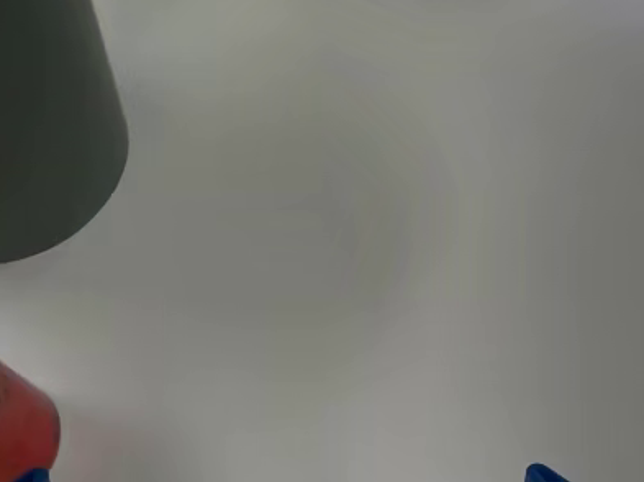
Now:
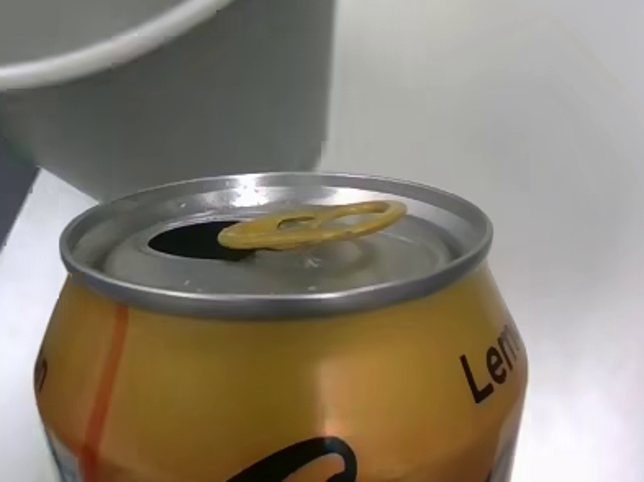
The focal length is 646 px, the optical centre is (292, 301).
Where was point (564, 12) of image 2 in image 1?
[358, 65]
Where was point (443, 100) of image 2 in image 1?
[240, 138]
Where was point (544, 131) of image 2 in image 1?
[335, 165]
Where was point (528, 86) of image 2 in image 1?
[322, 126]
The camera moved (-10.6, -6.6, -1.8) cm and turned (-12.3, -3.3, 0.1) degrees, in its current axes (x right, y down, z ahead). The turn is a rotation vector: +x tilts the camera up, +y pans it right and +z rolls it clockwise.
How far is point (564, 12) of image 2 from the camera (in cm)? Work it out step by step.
Same point in image 1: (358, 65)
Lens distortion: small
Without the rotation = (358, 65) rotated by (12.3, 3.3, -0.1) degrees = (405, -112)
Disparity in x = 405 - 564 = -159 px
Pixels from centre = 405 - 292 = 113 px
Depth = (focal length * move right - pixels from centre * move ahead) / disparity = (646 * (-10.6) - 113 * (-1.8)) / (-159) = (-6847.6 - (-203.4)) / (-159) = -6644.2 / (-159) = 41.8 cm
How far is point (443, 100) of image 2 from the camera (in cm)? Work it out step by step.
Same point in image 1: (240, 138)
Lens distortion: small
Without the rotation = (240, 138) rotated by (12.3, 3.3, -0.1) degrees = (274, -20)
Disparity in x = 274 - 443 = -169 px
Pixels from centre = 274 - 292 = -18 px
Depth = (focal length * move right - pixels from centre * move ahead) / disparity = (646 * (-10.6) - (-18) * (-1.8)) / (-169) = (-6847.6 - 32.4) / (-169) = -6880 / (-169) = 40.7 cm
